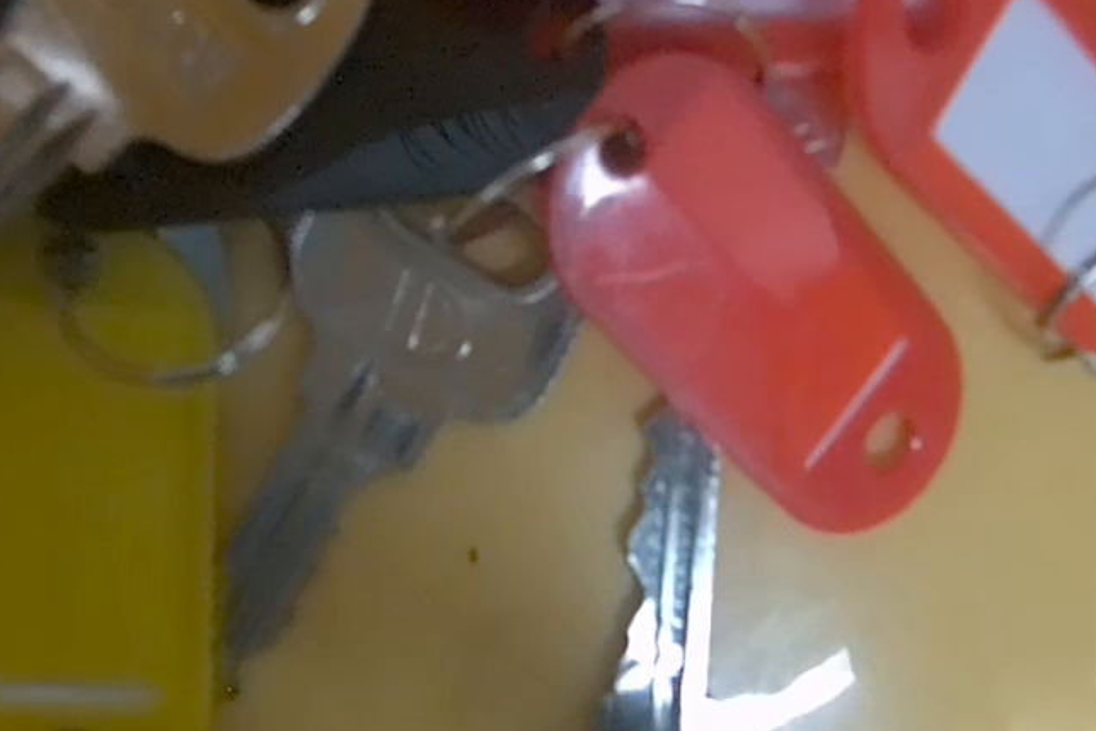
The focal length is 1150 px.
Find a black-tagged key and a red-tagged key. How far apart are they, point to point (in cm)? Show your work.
Black-tagged key: pixel (461, 84), depth ≈ 9.0 cm
Red-tagged key: pixel (711, 247), depth ≈ 9.3 cm
Difference across the image ≈ 2.3 cm
Depth difference = 9.3 - 9.0 = 0.3 cm
Distance = sqrt(difference across the image^2 + depth difference^2) = sqrt(2.3^2 + 0.3^2) = 2.3 cm
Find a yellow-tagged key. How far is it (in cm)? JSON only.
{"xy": [63, 467], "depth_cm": 9.0}
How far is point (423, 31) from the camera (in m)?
0.089
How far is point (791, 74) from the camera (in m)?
0.096
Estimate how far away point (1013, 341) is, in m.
0.113
